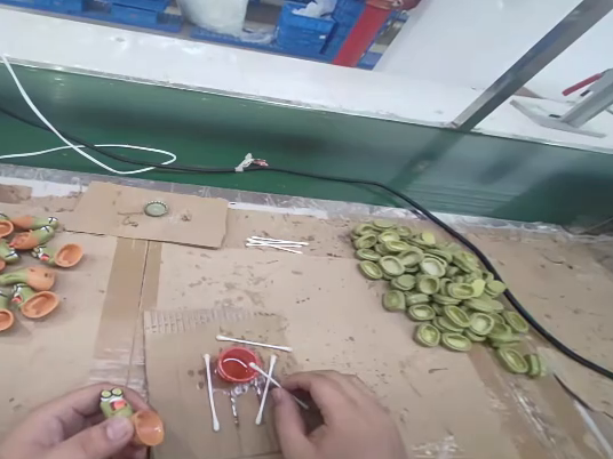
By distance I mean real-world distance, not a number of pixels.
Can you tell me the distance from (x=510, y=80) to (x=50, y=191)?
1013 millimetres

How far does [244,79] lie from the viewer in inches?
33.89

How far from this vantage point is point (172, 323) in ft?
1.124

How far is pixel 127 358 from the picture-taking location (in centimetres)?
30.2

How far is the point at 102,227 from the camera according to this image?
38.7 centimetres

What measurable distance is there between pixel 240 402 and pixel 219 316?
4.04 inches

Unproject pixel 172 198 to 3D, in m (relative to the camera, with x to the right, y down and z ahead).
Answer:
(-0.179, -0.057, 0.451)

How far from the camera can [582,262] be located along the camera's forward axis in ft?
2.390

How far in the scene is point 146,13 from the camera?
2.577 m

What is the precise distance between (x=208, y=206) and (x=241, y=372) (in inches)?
10.35

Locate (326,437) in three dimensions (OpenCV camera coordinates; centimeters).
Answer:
(1.0, 19.7, 27.4)

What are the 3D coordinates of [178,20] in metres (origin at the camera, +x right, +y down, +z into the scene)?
(-1.046, -2.289, 2.734)

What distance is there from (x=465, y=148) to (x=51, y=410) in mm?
1155

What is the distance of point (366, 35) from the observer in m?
1.733

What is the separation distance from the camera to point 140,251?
0.389 metres

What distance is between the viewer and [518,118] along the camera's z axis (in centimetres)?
122.4
